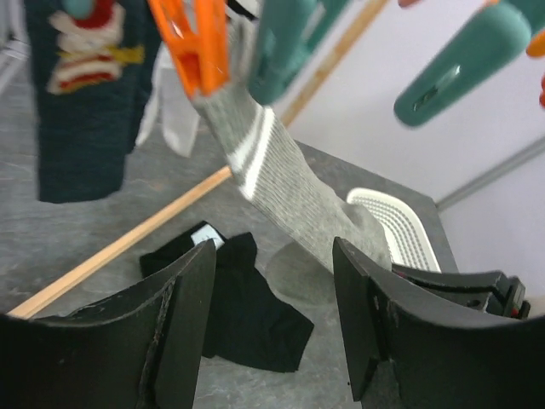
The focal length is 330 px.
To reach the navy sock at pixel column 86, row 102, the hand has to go left.
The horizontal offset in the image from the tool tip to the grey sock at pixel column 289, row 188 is 0.9 centimeters right.
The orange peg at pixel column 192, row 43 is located 8.8 centimeters from the end effector's fingertips.
